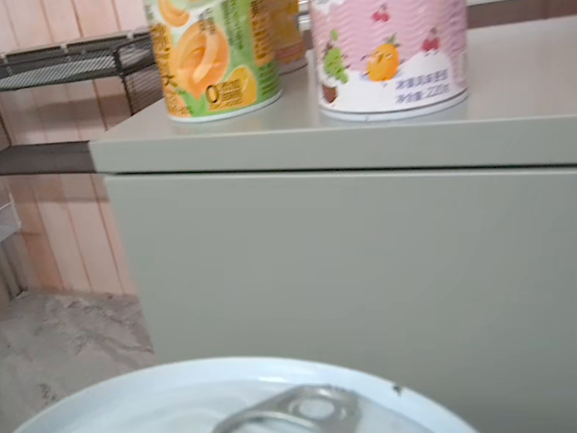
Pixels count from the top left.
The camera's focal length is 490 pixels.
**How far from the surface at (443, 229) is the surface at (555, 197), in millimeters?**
46 mm

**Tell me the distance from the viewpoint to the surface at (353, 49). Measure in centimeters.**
22.2 cm

